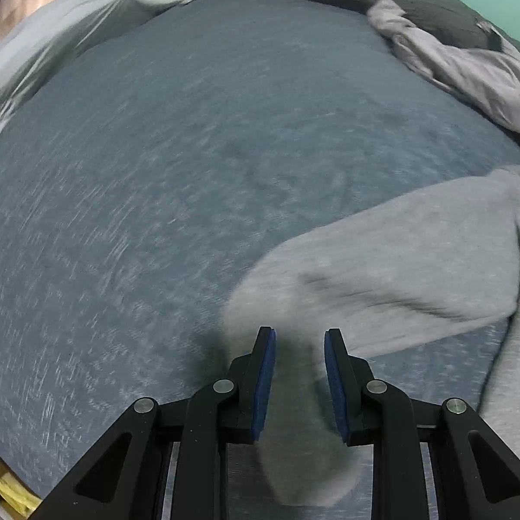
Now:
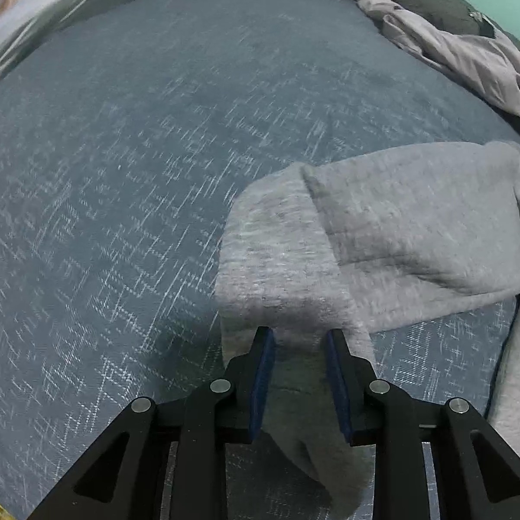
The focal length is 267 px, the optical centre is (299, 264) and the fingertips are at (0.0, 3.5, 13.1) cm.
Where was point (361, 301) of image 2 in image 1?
[370, 332]
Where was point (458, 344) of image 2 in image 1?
[452, 360]
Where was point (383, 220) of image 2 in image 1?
[389, 265]
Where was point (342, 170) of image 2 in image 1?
[356, 222]
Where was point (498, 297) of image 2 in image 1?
[489, 321]
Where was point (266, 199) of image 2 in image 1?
[290, 254]
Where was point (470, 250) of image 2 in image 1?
[466, 282]
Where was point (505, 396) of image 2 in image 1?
[492, 404]
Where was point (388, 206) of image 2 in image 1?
[394, 252]
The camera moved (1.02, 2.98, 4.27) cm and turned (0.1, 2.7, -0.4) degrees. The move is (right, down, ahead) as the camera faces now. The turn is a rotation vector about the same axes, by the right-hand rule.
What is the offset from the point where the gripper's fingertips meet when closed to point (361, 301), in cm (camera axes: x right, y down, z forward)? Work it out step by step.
Match in image 1: (370, 332)
Lens distortion: too large to triangulate
Depth by eye ≈ 13.7 cm
Right of the camera ≈ 3.3 cm
Down from the camera ≈ 2.0 cm
From the fingertips = (right, down, depth) - fingertips = (3.3, 2.0, 13.7) - (0.0, 3.5, 13.1) = (3.3, -1.5, 0.6) cm
Would the fingertips close on that exact spot? maybe
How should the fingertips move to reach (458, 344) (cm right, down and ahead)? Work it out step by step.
Match in image 1: (452, 360)
Lens distortion: too large to triangulate
Depth by eye ≈ 15.8 cm
Right of the camera ≈ 11.2 cm
Down from the camera ≈ 5.6 cm
From the fingertips = (right, down, depth) - fingertips = (11.2, 5.6, 15.8) - (0.0, 3.5, 13.1) = (11.2, 2.1, 2.7) cm
Would the fingertips close on that exact spot? no
